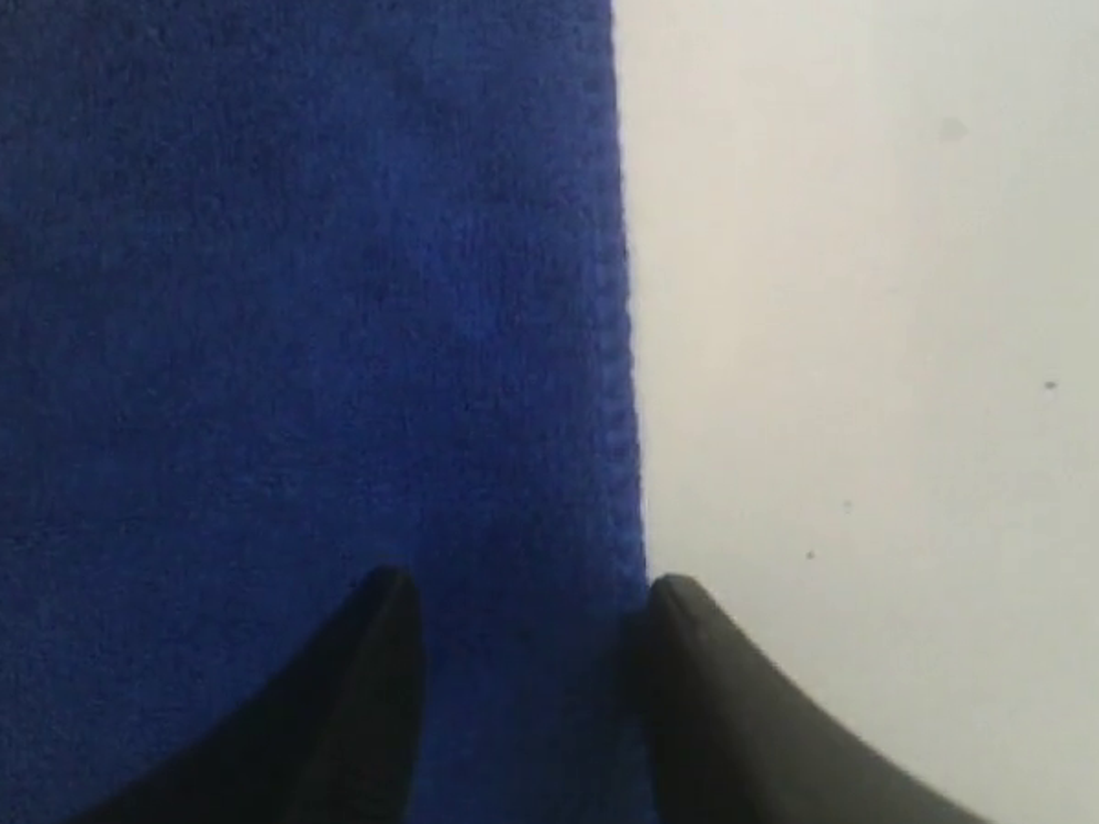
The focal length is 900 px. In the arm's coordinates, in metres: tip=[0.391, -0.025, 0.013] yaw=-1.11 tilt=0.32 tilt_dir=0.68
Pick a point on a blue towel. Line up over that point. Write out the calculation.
Blue towel: pixel (288, 331)
Where the gripper would land: (525, 641)
Error right in the image ≈ -0.032 m
Error up in the image ≈ 0.041 m
Image right, in the arm's axes = (cos(yaw), sin(yaw)) = (cos(-1.11), sin(-1.11)) = (0.445, -0.896)
Image up, in the arm's axes = (-sin(yaw), cos(yaw)) = (0.896, 0.445)
Move = error right * image right + error up * image up = -0.032 * (0.445, -0.896) + 0.041 * (0.896, 0.445) = (0.022, 0.047) m
Target = tip + move = (0.391, -0.025) + (0.022, 0.047) = (0.413, 0.022) m
Distance to move = sqrt(0.022^2 + 0.047^2) = 0.052 m
Lined up to begin with (within 0.02 m)? 0.052 >= 0.02, so no
